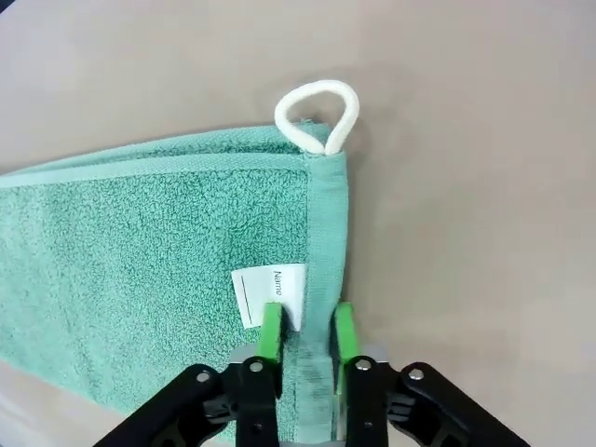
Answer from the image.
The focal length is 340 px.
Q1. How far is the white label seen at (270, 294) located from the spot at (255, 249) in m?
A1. Approx. 0.020 m

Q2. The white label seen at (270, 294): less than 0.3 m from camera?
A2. Yes

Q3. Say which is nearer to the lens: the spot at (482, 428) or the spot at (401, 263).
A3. The spot at (482, 428)

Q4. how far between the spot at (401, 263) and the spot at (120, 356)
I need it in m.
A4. Approx. 0.165 m

